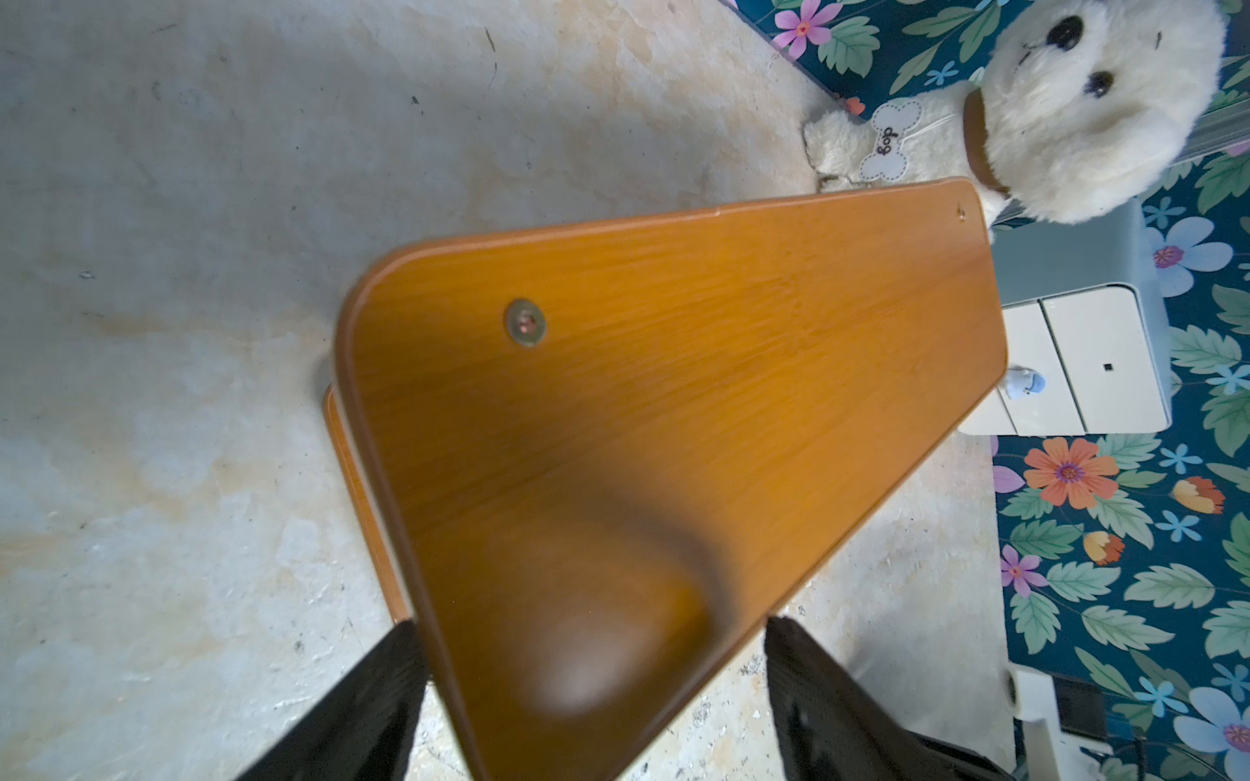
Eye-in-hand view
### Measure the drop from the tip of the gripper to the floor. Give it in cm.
The tips are 13.4 cm up.

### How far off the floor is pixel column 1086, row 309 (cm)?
Its height is 14.0 cm.

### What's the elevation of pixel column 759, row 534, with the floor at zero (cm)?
Its height is 14.5 cm.

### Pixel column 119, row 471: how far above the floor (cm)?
It's 0.0 cm up.

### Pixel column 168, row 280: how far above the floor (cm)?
It's 0.0 cm up.

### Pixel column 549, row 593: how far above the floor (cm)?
It's 14.5 cm up.

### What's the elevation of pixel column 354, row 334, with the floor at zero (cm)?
Its height is 14.6 cm.

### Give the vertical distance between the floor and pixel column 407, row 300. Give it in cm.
Its height is 14.6 cm.

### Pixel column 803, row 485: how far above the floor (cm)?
It's 14.5 cm up.

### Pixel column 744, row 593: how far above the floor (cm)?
Its height is 14.5 cm.

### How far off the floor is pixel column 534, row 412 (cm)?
It's 14.5 cm up.

